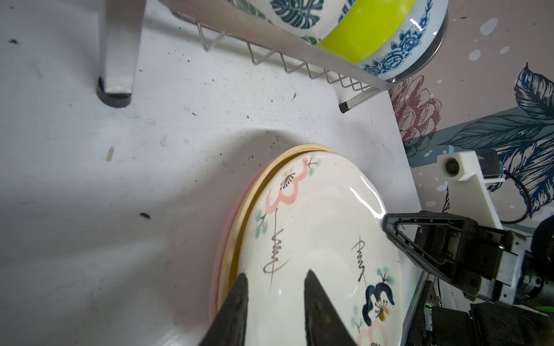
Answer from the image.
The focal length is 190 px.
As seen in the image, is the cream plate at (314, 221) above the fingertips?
Yes.

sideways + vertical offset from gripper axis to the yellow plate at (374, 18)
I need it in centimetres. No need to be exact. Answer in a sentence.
The in-plane displacement from the gripper axis to the yellow plate at (374, 18) amounts to 7 centimetres right and 11 centimetres up.

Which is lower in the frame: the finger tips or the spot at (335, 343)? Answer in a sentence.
In the frame, the spot at (335, 343) appears lower than the finger tips.

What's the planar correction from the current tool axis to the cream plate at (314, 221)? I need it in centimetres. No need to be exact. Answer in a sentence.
To line the gripper up with the cream plate at (314, 221) in its own frame, it should move 4 centimetres right and 3 centimetres down.

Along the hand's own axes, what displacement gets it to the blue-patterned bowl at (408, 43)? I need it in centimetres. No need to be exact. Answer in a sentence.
The TCP reaches the blue-patterned bowl at (408, 43) after a tool-frame translation of 13 centimetres right, 10 centimetres up and 16 centimetres forward.

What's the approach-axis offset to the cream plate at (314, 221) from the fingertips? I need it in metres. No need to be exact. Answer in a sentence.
Projected onto the approach axis, the distance from the fingertips to the cream plate at (314, 221) comes to 0.07 metres.

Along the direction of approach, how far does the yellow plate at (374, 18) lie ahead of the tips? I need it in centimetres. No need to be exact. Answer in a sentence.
The forward offset of the yellow plate at (374, 18) from the gripper's fingertips along the gripper's pointing direction is 10 centimetres.

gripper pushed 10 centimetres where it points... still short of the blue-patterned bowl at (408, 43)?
yes

